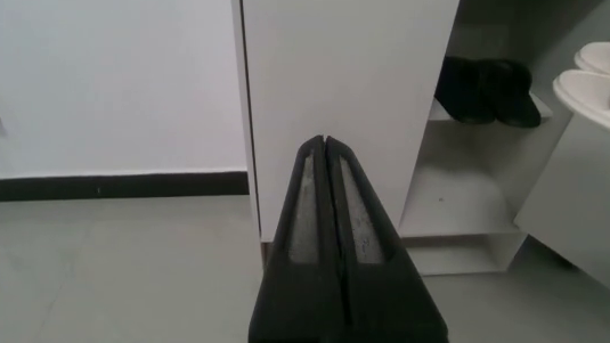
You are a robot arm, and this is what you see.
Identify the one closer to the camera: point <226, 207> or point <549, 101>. point <549, 101>
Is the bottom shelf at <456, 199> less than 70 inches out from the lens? Yes.
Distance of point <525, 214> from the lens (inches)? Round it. 26
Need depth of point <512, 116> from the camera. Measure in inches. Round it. 22
